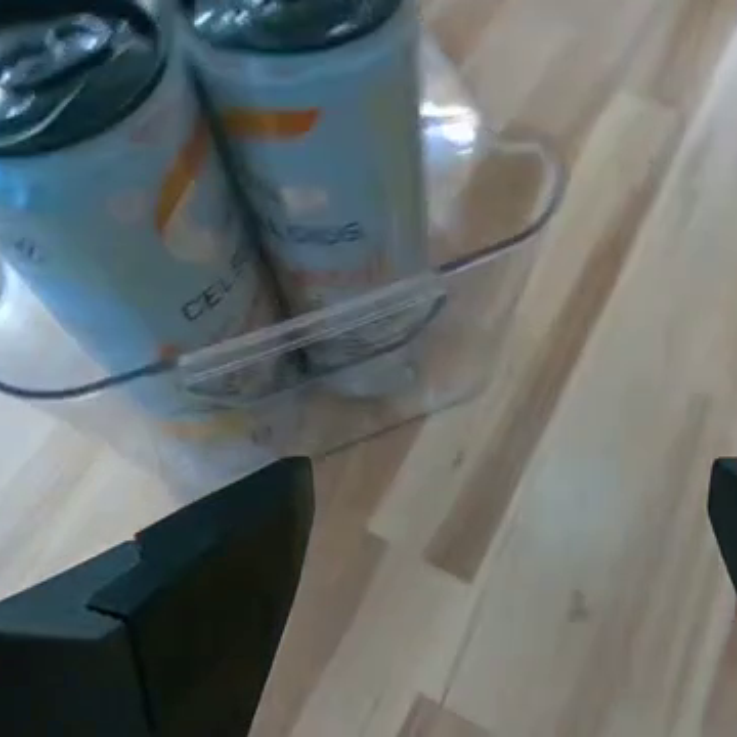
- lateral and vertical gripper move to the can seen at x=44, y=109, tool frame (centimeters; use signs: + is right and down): [-9.0, -6.0]
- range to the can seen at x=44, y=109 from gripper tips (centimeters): 11.5
